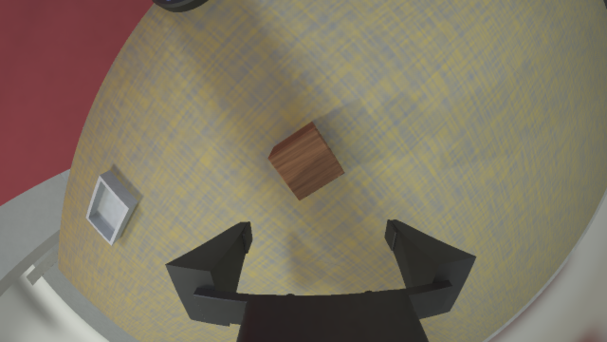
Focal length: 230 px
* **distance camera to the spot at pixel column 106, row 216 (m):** 0.244
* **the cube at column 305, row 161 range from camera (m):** 0.180
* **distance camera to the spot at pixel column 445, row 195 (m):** 0.244
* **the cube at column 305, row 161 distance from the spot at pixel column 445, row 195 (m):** 0.189
